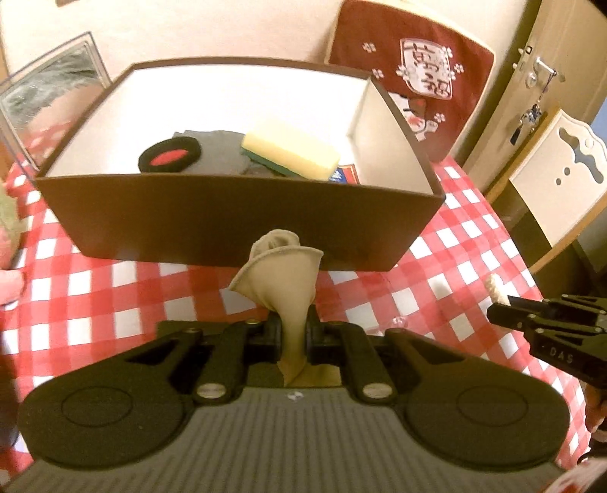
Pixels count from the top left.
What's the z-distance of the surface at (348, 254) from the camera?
26.3 centimeters, roughly.

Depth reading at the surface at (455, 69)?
Around 29.8 centimeters.

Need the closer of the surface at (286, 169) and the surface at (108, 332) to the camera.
It looks like the surface at (108, 332) is nearer.

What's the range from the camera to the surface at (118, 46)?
34.5 centimeters.

